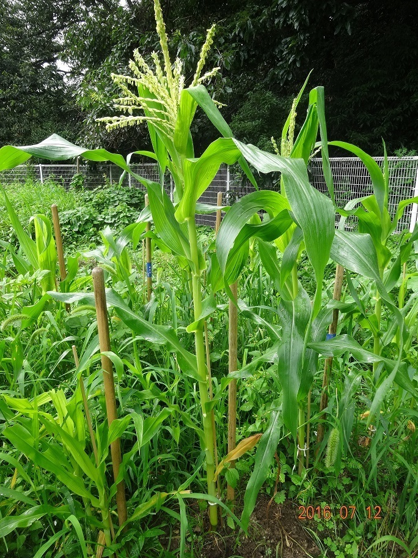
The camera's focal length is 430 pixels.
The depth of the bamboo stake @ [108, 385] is 1.3 m.
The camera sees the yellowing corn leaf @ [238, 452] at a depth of 1.4 m.
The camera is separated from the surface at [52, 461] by 1.3 m.
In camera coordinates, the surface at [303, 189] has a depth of 1.0 m.
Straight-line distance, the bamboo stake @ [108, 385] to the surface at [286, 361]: 0.5 m.
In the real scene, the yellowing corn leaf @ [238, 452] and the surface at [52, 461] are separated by 0.6 m, point to point.
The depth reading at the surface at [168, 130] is 1.3 m.
